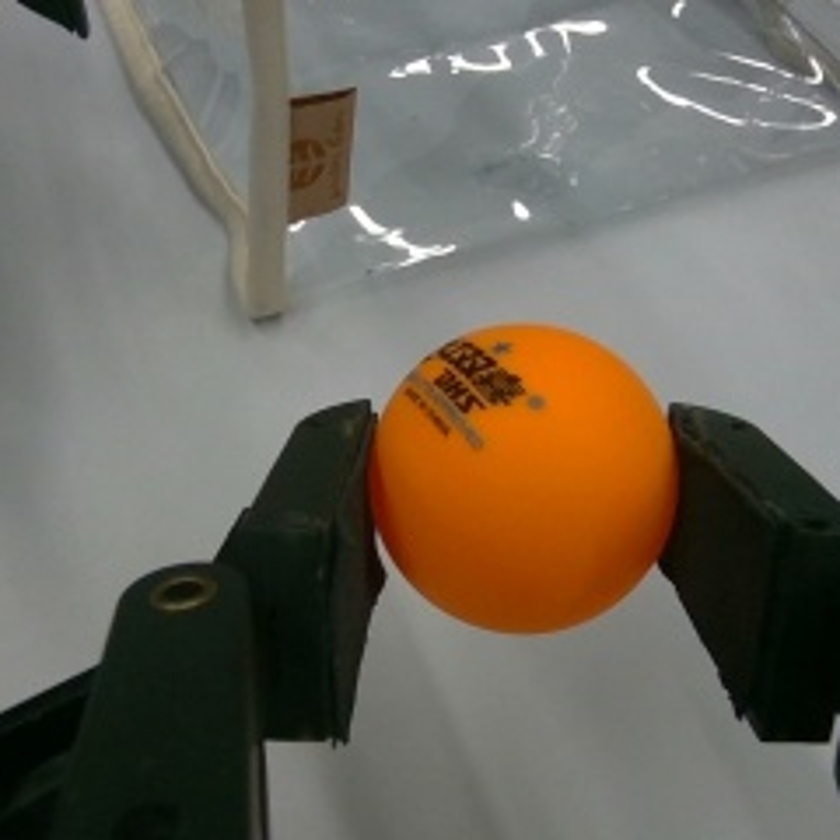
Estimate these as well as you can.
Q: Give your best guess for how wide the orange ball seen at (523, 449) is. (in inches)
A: The orange ball seen at (523, 449): about 1.2 inches.
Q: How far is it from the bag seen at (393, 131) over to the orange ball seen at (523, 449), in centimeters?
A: Around 20.9 centimeters.
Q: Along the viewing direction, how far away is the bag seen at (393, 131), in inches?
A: I'd estimate 9.9 inches.
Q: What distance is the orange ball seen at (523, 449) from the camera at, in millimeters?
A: 69 millimeters.
